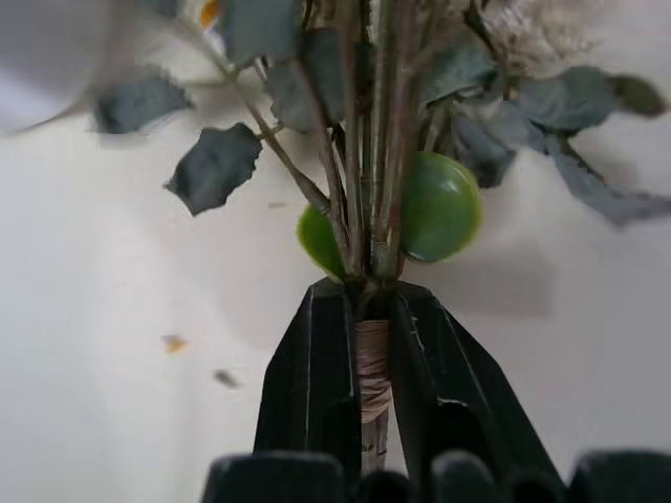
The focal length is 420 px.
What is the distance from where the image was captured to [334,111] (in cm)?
9.0

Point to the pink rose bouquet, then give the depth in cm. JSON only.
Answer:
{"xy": [369, 210], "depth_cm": 8.9}

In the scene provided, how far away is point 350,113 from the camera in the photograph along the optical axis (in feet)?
0.28

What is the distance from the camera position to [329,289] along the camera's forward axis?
3.60 inches

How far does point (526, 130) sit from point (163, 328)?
132mm

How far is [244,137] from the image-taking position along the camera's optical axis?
114 mm

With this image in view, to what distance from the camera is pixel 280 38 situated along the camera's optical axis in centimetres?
8.9

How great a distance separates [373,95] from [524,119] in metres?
0.04

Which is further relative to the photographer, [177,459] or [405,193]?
[177,459]

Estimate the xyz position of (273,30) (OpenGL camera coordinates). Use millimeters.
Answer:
(-13, 48, -89)

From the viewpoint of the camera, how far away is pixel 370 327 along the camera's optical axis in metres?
0.09

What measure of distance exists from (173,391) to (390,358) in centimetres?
9.5

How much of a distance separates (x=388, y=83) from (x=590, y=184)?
64 millimetres

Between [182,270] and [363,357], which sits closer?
[363,357]

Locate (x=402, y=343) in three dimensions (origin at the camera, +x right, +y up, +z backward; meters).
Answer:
(0.013, -0.017, -0.077)

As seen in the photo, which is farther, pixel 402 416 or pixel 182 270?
pixel 182 270

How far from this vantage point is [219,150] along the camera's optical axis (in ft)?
0.36

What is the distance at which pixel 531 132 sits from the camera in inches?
4.09
